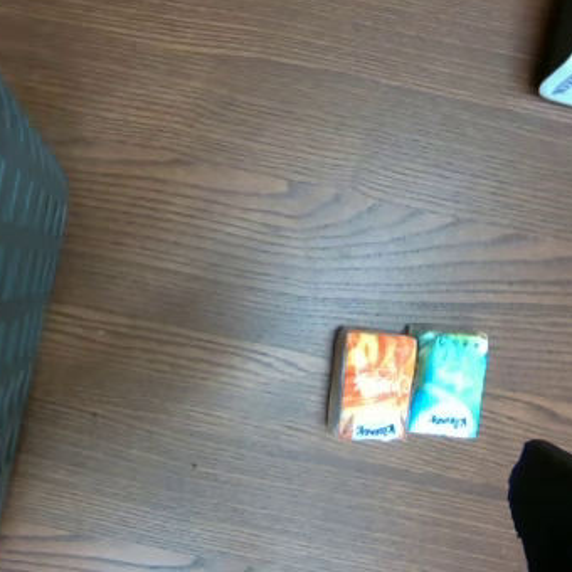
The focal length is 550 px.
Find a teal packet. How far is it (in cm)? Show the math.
Location: (451, 362)
Endpoints: (439, 434), (449, 333)
Size in the image = √((449 - 439)² + (434 - 333)²) = 101 px
Physical size ≈ 7.1 cm
Distance from the camera = focal length · physical size / size in the image = 550 · 7.1 / 101 = 38.7 cm
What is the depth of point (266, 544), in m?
0.402
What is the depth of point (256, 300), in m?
0.405
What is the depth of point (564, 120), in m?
0.418
